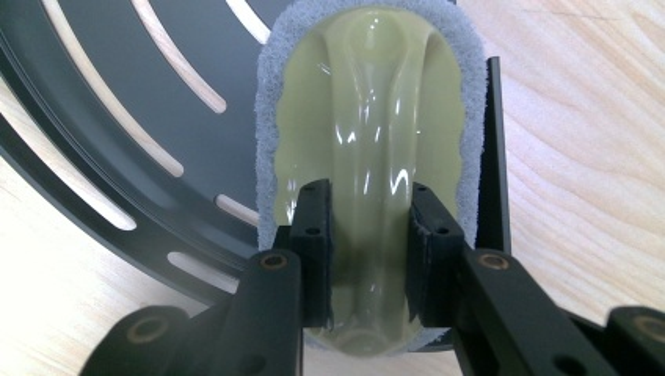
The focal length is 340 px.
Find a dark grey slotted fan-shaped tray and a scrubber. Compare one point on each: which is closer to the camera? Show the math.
Dark grey slotted fan-shaped tray: pixel (185, 226), depth: about 18.2 cm
Scrubber: pixel (372, 74), depth: about 8.4 cm
Depths: 8.4 < 18.2
Closer: scrubber
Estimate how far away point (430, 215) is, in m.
0.084
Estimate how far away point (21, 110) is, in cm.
17.5
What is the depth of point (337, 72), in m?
0.084
